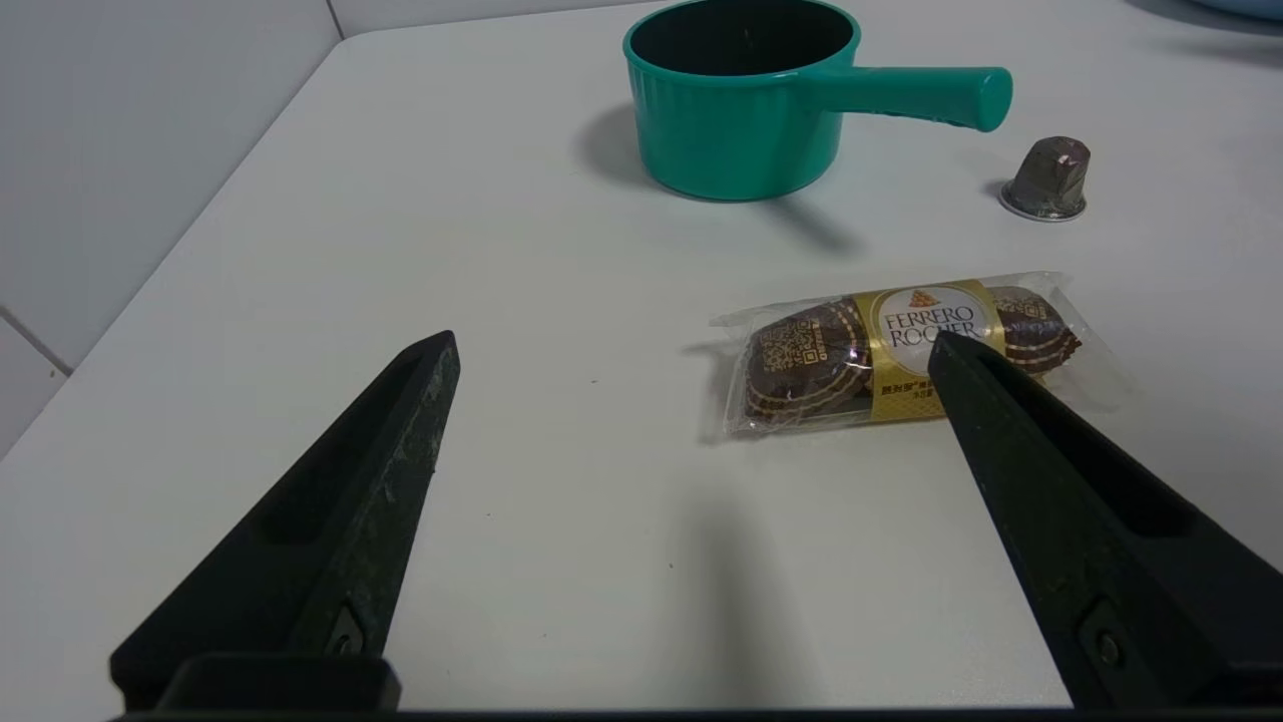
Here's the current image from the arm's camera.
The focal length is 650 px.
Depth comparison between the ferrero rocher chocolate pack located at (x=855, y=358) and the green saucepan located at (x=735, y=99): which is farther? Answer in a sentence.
As for the ferrero rocher chocolate pack located at (x=855, y=358) and the green saucepan located at (x=735, y=99), the farther away is the green saucepan.
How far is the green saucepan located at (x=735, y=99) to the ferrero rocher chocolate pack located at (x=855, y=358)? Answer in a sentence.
Going straight from the green saucepan located at (x=735, y=99) to the ferrero rocher chocolate pack located at (x=855, y=358) covers 13.6 cm.
